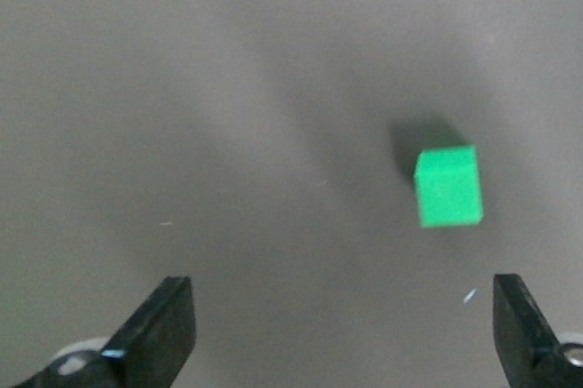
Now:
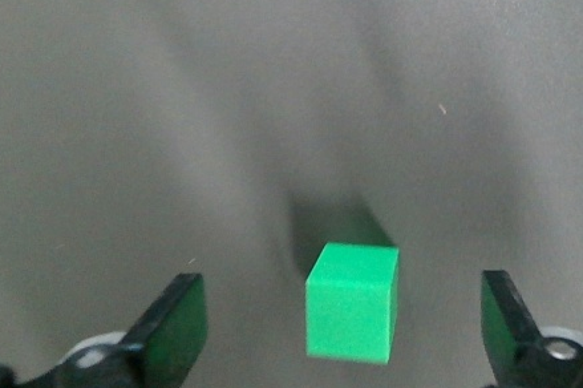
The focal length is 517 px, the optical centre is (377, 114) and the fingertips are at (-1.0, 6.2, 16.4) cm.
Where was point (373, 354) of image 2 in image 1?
[469, 216]
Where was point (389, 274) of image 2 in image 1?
[472, 162]
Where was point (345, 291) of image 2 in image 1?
[443, 177]
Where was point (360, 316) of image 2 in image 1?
[456, 193]
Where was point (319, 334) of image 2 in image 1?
[427, 210]
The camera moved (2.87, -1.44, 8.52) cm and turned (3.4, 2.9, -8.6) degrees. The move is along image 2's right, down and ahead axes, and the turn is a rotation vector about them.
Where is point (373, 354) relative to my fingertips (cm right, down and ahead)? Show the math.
In image 1: (469, 216)
Lens distortion: small
Without the rotation = (469, 216) rotated by (-3.4, -2.9, 8.6) degrees = (425, 258)
Disparity in y = 258 - 354 = -96 px
Pixels from centre = 258 - 114 = 144 px
Depth = (focal length * move down - pixels from centre * move ahead) / disparity = (517 * (-1.44) - 144 * 8.52) / (-96) = (-744.48 - 1226.88) / (-96) = -1971.36 / (-96) = 20.5 cm
Right of the camera = (x - centre x) * depth / focal length = (373 - 377) * 20.5 / 517 = -0.2 cm
Down from the camera = (y - centre y) * depth / focal length = (354 - 114) * 20.5 / 517 = 9.5 cm
From the fingertips = (right, down, depth) - fingertips = (-0.2, 9.5, 20.5) - (-1.0, 6.2, 16.4) = (0.8, 3.3, 4.1) cm
If I closed now, would that point be between the fingertips? no
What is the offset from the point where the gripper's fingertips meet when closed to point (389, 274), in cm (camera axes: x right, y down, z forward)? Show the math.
In image 1: (472, 162)
Lens distortion: small
Without the rotation = (472, 162) rotated by (-3.4, -2.9, 8.6) degrees = (435, 204)
Disparity in y = 204 - 274 = -70 px
Pixels from centre = 204 - 114 = 90 px
Depth = (focal length * move down - pixels from centre * move ahead) / disparity = (517 * (-1.44) - 90 * 8.52) / (-70) = (-744.48 - 766.8) / (-70) = -1511.28 / (-70) = 21.6 cm
Right of the camera = (x - centre x) * depth / focal length = (389 - 377) * 21.6 / 517 = 0.5 cm
Down from the camera = (y - centre y) * depth / focal length = (274 - 114) * 21.6 / 517 = 6.7 cm
From the fingertips = (right, down, depth) - fingertips = (0.5, 6.7, 21.6) - (-1.0, 6.2, 16.4) = (1.5, 0.5, 5.2) cm
If I closed now, would that point be between the fingertips? no
